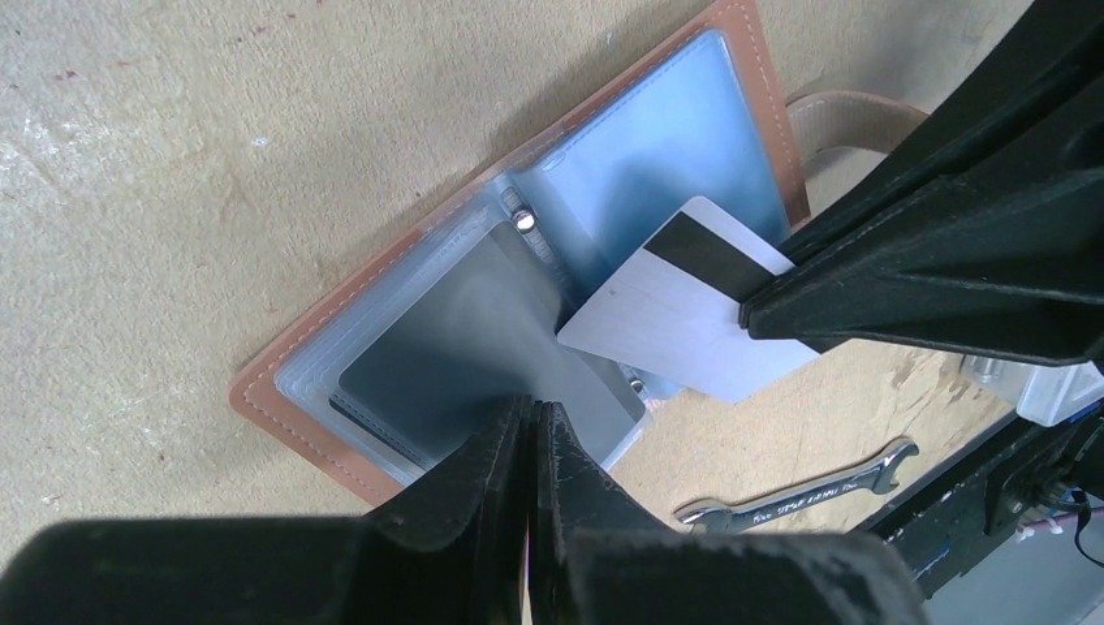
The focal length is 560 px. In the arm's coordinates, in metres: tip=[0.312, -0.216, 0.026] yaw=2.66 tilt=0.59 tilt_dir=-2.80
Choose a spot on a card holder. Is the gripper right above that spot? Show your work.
Card holder: at (427, 339)
Where the gripper would land: (505, 372)
Error right in the image: about -0.025 m
Error up in the image: about 0.023 m
Image right, in the arm's axes = (cos(yaw), sin(yaw)) = (cos(2.66), sin(2.66)) = (-0.886, 0.463)
Image up, in the arm's axes = (-sin(yaw), cos(yaw)) = (-0.463, -0.886)
Move = error right * image right + error up * image up = -0.025 * (-0.886, 0.463) + 0.023 * (-0.463, -0.886) = (0.012, -0.032) m
Goal = tip + move = (0.312, -0.216) + (0.012, -0.032) = (0.324, -0.248) m
Length of the move = sqrt(0.012^2 + (-0.032)^2) = 0.034 m
Lined up (within 0.02 m)? 0.034 >= 0.02, so no
